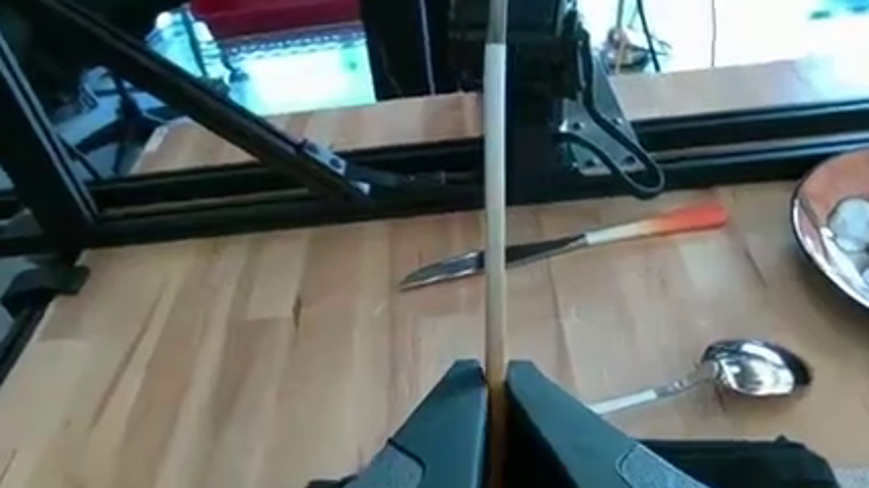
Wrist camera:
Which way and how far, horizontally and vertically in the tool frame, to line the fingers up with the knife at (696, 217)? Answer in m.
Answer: right by 0.174m, down by 0.068m
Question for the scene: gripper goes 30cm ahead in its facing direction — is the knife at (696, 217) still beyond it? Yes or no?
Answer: yes
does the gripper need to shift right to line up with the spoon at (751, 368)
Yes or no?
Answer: yes
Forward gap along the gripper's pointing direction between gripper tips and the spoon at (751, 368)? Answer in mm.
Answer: 220mm
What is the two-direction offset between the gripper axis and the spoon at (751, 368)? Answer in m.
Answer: right by 0.159m, down by 0.114m
